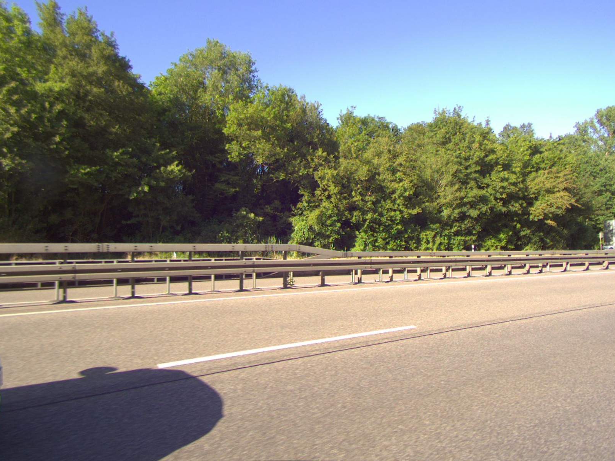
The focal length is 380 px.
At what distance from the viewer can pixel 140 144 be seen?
2557 cm

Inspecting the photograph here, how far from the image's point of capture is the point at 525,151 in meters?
46.3

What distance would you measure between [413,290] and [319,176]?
27389 millimetres

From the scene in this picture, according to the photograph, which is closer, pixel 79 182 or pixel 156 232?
pixel 79 182

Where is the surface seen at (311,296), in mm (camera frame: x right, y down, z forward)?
(74, 1436, 8643)

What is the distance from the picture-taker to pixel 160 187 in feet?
84.3

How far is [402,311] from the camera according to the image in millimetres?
7244

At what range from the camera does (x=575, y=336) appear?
5902 millimetres

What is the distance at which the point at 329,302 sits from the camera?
26.2ft

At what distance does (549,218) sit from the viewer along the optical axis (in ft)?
149

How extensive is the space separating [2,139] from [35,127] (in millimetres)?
2084

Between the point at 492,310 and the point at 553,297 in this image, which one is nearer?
the point at 492,310

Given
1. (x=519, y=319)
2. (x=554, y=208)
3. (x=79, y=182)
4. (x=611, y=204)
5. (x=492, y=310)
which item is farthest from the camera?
(x=611, y=204)

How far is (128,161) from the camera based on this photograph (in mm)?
22609

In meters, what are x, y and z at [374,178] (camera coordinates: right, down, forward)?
(6.27, -4.76, 36.19)

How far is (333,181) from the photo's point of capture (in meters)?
33.9

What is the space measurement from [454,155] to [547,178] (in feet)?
34.2

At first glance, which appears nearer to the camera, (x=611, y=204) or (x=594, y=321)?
(x=594, y=321)

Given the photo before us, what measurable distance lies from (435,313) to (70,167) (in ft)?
68.9

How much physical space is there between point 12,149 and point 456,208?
118 feet

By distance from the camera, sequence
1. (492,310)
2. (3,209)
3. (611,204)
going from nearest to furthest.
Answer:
(492,310)
(3,209)
(611,204)

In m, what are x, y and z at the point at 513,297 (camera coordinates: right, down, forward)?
(4.87, 1.54, 9.20)

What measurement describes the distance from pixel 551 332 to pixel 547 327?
0.38 meters
